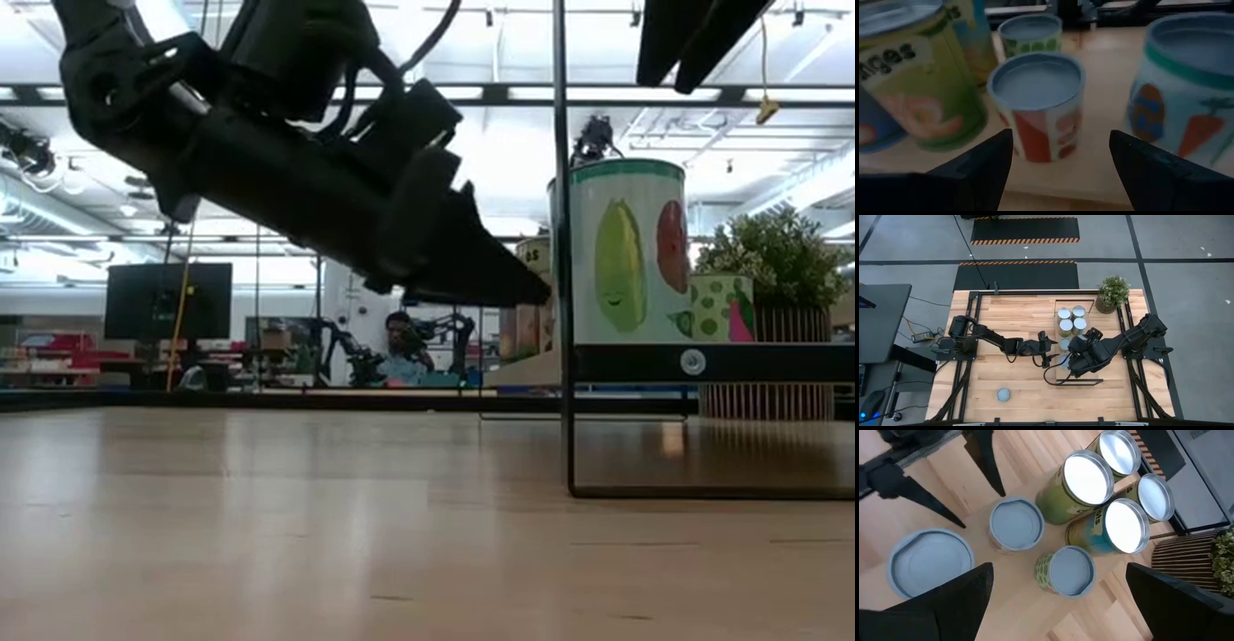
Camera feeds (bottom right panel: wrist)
Are my finger tips less than 60mm off from the cans at (1015, 523)? Answer: no
